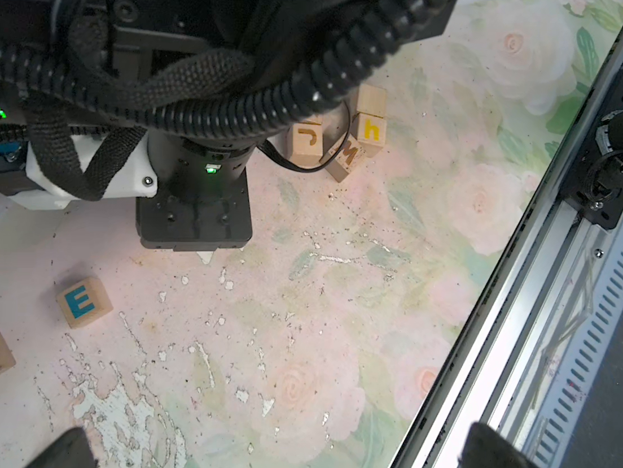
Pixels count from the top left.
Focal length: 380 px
Q1. Is the pale wooden block located at (369, 125) on the gripper's line, within 5 cm? Return a boolean.
A1. false

Q2. How far ahead of your fingertips is the pale wooden block located at (369, 125), counting only the way the gripper faces? I need it in cm. Number only.
A2. 30.3

